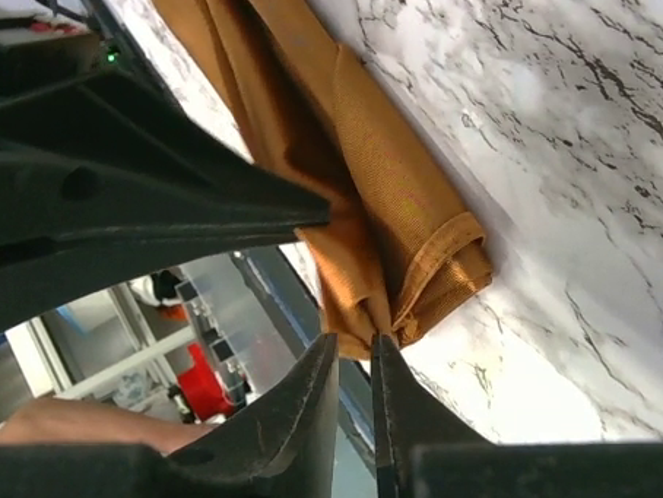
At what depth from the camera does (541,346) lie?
164 mm

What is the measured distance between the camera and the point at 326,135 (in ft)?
0.656

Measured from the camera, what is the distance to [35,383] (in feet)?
7.159

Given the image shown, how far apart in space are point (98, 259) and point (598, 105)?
0.121 metres

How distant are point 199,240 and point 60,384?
7.398ft

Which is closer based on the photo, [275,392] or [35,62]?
[275,392]

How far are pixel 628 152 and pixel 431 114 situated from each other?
6.3 centimetres

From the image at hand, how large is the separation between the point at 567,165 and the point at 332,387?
7.2 cm

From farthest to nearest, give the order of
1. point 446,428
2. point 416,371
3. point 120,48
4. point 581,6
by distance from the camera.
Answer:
point 120,48
point 416,371
point 581,6
point 446,428

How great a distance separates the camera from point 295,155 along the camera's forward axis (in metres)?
0.197

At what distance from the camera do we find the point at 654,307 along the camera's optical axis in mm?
119

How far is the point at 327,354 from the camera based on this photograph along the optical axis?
5.04 inches

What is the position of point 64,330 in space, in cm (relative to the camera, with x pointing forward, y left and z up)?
(233.2, 104.9, -32.5)

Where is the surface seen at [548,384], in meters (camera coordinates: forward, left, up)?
(0.169, -0.066, -0.042)

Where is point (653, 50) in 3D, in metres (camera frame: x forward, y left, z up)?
(0.094, -0.055, 0.034)

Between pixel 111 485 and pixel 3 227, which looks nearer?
pixel 111 485

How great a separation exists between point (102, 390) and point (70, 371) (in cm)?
17.1

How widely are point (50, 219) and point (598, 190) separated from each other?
0.120 meters

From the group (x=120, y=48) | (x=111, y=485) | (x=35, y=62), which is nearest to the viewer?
(x=111, y=485)

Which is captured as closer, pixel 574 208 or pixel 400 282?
pixel 574 208

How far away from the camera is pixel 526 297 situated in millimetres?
159

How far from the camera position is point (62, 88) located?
155 mm

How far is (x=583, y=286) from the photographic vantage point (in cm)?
13.6
